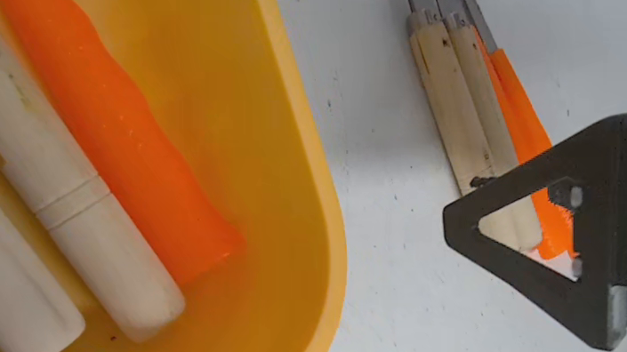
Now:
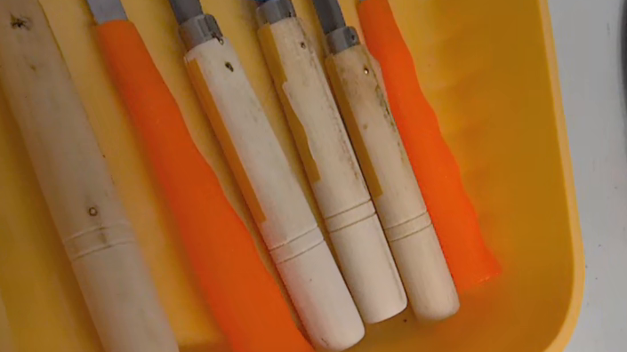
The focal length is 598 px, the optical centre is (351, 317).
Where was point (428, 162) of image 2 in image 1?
[84, 97]
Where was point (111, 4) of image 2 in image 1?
out of view
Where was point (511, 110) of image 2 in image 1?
out of view
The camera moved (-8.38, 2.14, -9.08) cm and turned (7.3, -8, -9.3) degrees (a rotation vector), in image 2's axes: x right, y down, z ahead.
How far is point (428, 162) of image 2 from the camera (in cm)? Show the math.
Same point in image 1: (84, 97)
Lens distortion: small, but non-square pixels can throw off triangulation
Depth ≈ 29.1 cm
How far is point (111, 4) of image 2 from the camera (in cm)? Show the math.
Same point in image 1: out of view, so can't triangulate
Depth ≈ 23.3 cm
